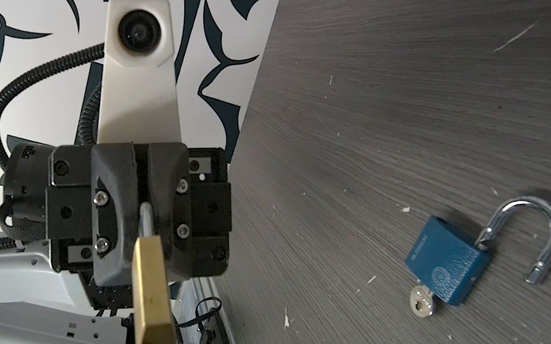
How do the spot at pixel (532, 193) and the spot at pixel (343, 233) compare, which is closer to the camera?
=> The spot at pixel (532, 193).
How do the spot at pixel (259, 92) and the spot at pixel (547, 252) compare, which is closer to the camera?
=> The spot at pixel (547, 252).
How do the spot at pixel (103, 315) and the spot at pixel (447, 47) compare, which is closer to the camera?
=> The spot at pixel (447, 47).
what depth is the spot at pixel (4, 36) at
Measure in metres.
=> 0.530 m.
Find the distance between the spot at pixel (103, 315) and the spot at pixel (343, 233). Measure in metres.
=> 0.290 m.
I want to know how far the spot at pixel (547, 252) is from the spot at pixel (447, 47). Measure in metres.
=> 0.146 m.
